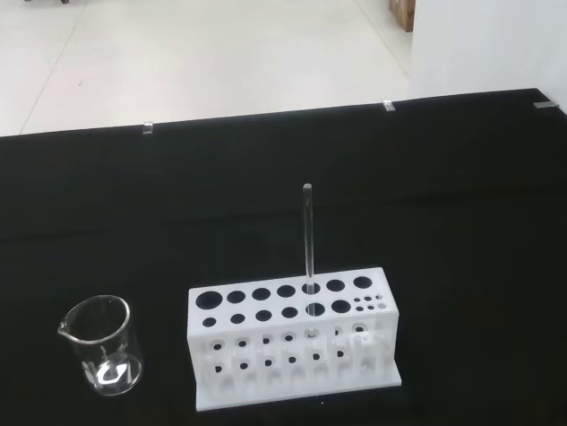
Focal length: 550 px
Question: am i right that the white test tube rack at column 292, row 342 is further from camera than point column 84, row 119
(Y/N)
Answer: N

Question: Quick one: depth of point column 23, row 21? A rough figure will do.
Answer: 386 centimetres

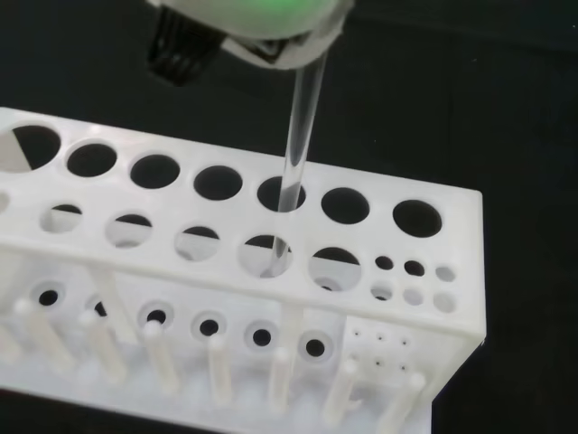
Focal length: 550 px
Question: am i right that point column 564, row 105 is further from camera than the white test tube rack at column 361, row 298
(Y/N)
Answer: Y

Question: Quick one: depth of point column 344, row 384? A rough figure will do.
Answer: 23 centimetres

